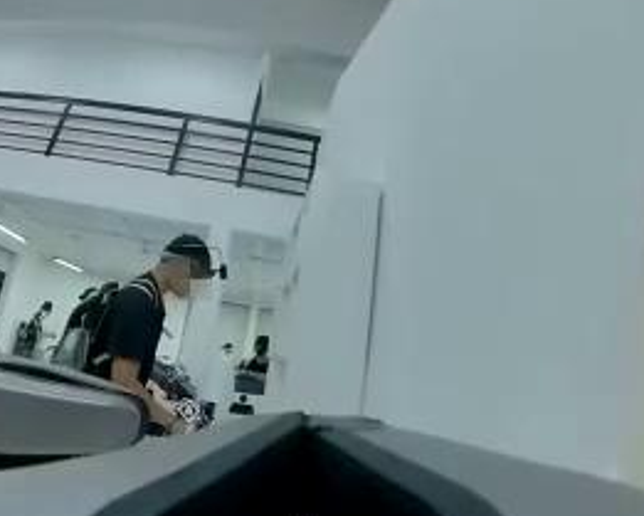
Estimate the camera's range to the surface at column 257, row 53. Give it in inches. Approximately 164.1 inches
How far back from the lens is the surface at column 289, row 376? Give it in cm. Approximately 110.1 centimeters
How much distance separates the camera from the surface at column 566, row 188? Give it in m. Approximately 0.428 meters
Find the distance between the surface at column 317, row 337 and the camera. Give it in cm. Approximately 114.3 centimeters
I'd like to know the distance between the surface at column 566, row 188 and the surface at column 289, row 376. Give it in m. Approximately 0.902 meters
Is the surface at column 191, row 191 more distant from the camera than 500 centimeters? Nope
